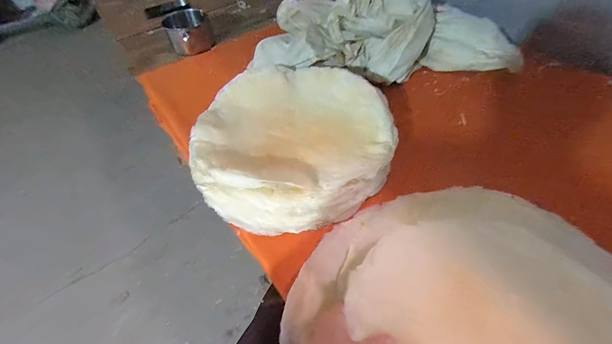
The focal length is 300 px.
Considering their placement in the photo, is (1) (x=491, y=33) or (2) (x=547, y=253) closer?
(2) (x=547, y=253)

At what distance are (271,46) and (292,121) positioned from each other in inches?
9.18

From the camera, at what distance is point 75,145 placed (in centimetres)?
101.0

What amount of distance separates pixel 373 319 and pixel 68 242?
1487mm

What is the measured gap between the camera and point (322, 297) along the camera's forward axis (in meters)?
0.416

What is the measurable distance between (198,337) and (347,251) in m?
0.737

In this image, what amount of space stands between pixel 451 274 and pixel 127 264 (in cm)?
115.9

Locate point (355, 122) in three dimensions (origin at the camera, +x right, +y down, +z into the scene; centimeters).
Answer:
(9.4, -9.4, 56.3)

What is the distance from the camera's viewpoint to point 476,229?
0.451 m

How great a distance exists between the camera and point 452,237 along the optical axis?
0.443 meters

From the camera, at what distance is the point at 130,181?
133.1cm

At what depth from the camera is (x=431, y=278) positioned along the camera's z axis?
403 mm

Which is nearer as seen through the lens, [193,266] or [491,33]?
[491,33]

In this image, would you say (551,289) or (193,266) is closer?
(551,289)

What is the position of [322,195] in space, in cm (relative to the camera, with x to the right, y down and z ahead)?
(2.4, 3.4, 43.6)

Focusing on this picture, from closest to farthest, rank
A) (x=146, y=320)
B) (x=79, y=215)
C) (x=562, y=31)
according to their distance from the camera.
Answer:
(x=562, y=31) → (x=146, y=320) → (x=79, y=215)

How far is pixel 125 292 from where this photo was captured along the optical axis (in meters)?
1.085

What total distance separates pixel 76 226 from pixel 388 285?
4.646 feet

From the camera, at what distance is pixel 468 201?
0.478 m

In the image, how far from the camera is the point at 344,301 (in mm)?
367

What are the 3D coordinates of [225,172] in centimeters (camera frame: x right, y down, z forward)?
(-12.3, 0.1, 45.5)

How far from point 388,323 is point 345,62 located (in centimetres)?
60.9

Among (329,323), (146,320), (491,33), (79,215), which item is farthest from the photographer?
(79,215)
